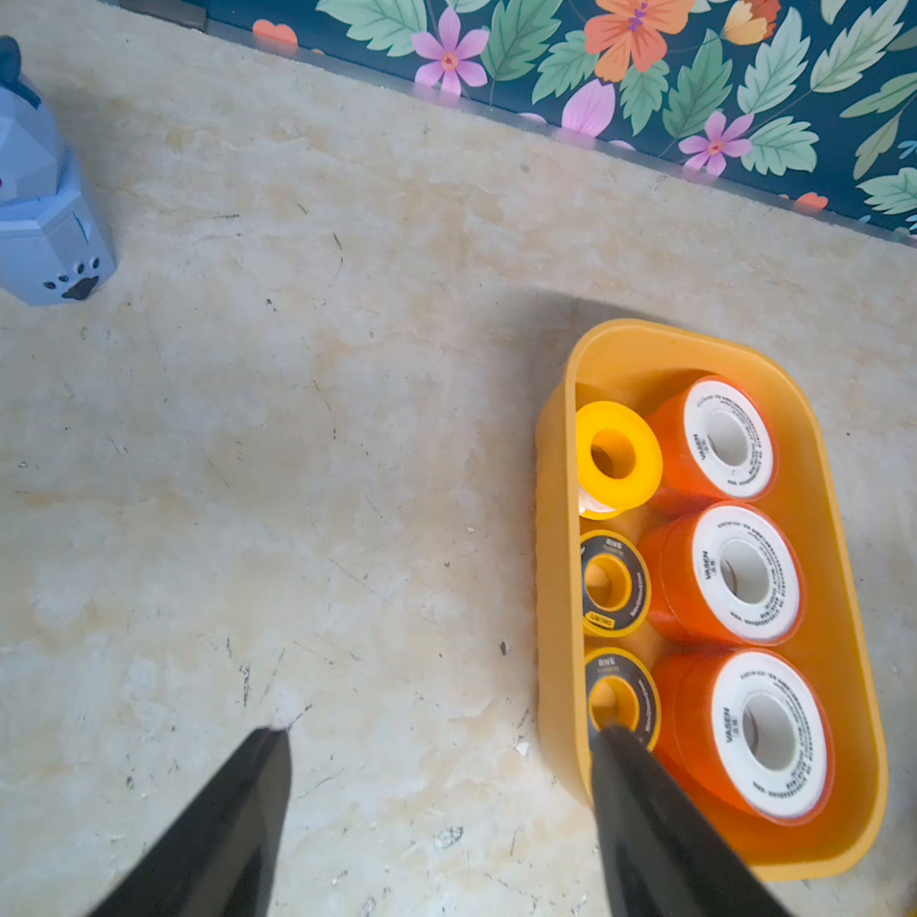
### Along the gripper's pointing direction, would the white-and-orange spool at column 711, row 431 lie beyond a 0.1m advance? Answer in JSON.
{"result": true}

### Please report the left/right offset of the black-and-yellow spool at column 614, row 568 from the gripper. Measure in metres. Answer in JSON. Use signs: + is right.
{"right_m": 0.092}

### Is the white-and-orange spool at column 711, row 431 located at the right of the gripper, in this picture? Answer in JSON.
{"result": true}

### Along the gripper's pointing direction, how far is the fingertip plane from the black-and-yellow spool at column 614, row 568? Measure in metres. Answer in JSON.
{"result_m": 0.172}

